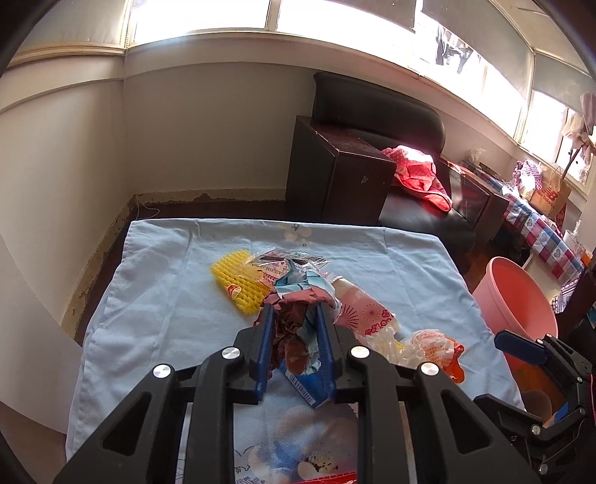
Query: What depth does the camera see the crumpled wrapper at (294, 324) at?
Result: I'd estimate 12.1 cm.
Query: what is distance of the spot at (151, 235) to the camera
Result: 27.2 cm or so.
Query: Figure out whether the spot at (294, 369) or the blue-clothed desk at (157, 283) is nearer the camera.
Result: The spot at (294, 369), I think.
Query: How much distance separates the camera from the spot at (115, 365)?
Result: Estimated at 14.8 cm.
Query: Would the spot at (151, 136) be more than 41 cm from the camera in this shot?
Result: yes
